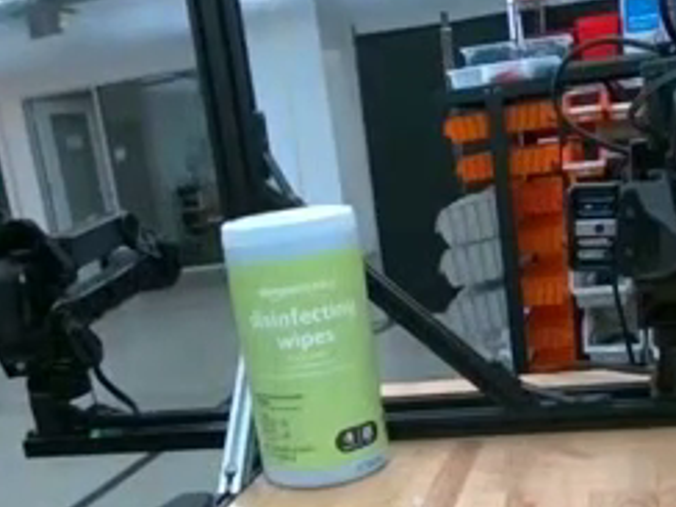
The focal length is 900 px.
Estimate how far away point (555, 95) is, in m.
2.359
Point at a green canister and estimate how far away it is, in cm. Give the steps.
Location: (295, 270)
Edges: (286, 212), (331, 483)
Span in the image = √((331 − 286)² + (483 − 212)²) = 275 px
Physical span ≈ 21.1 cm
Depth = focal length × physical span ÷ span in the image = 900 × 21.1 ÷ 275 = 69.1 cm
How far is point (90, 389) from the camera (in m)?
0.891
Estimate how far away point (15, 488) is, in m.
3.410
